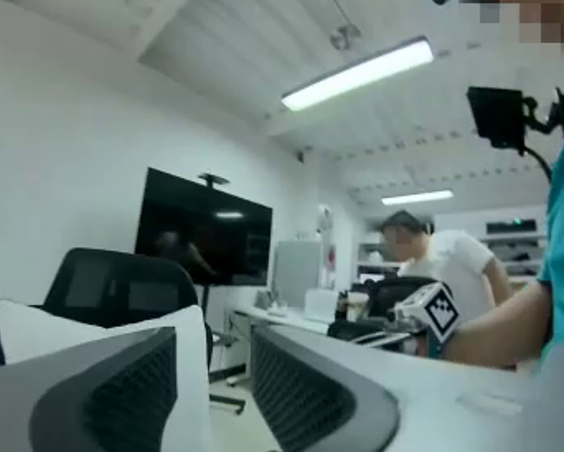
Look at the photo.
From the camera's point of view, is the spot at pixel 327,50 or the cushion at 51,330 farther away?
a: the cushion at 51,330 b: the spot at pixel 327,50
b

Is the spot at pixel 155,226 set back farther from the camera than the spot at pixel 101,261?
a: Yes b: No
a

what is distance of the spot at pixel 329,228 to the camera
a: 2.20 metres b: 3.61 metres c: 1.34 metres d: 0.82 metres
b

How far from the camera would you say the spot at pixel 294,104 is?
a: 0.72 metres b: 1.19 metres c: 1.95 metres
c

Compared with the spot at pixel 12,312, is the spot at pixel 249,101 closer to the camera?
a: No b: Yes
a

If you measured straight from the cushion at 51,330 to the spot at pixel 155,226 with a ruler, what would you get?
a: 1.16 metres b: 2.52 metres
a

